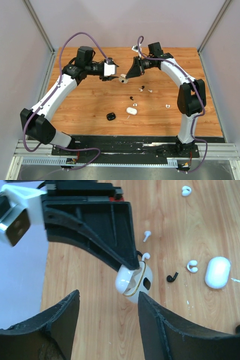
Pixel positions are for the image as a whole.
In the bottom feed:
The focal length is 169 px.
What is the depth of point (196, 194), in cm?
42.4
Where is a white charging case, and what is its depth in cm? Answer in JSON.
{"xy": [124, 284], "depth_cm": 19.8}
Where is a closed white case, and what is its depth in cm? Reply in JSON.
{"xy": [218, 272], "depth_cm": 33.6}
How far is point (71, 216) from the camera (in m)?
0.177
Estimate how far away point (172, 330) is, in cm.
7.0
